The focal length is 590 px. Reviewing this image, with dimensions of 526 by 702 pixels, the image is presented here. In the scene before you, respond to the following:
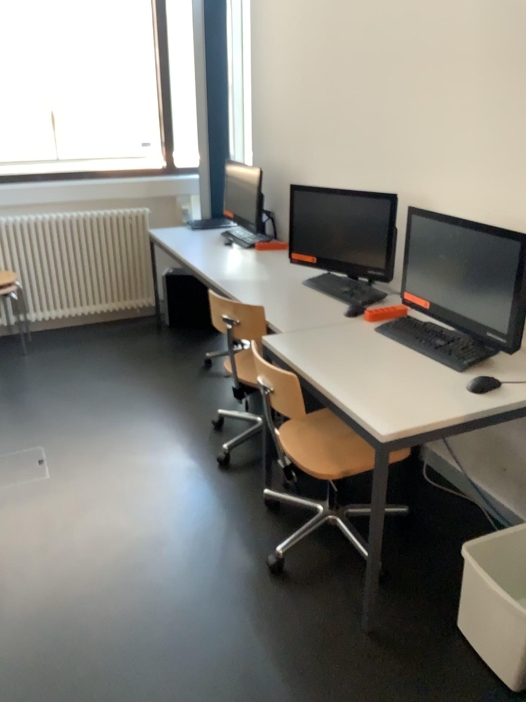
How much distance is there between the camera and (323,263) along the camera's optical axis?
2.89 metres

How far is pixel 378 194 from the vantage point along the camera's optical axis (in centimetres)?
271

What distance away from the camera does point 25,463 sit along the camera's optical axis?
2.75m

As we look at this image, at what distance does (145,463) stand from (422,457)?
1.30m

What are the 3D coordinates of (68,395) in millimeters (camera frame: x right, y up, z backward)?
(-1116, -297, -3391)

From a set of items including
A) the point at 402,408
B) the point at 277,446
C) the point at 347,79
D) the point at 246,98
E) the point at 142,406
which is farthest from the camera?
the point at 246,98

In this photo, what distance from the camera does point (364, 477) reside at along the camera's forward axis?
8.12 feet

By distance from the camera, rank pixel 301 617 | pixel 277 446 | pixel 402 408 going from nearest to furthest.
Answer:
1. pixel 402 408
2. pixel 301 617
3. pixel 277 446

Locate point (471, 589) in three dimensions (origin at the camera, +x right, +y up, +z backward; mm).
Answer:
(623, -732, -1750)

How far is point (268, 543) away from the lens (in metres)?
2.25

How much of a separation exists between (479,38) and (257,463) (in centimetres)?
192

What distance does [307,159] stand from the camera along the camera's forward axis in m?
3.37

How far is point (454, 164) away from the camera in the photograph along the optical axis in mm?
2289

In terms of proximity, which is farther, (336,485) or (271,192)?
(271,192)

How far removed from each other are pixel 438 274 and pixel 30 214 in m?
3.01

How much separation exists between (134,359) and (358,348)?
2.07 metres

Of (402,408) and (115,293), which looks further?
(115,293)

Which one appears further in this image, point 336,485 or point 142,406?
point 142,406

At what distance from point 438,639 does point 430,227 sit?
138 cm

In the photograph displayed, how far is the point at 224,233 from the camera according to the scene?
4.07m

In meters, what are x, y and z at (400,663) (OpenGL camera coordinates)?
(0.42, -0.96, -1.77)

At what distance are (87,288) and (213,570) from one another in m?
2.80

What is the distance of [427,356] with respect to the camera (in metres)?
2.09
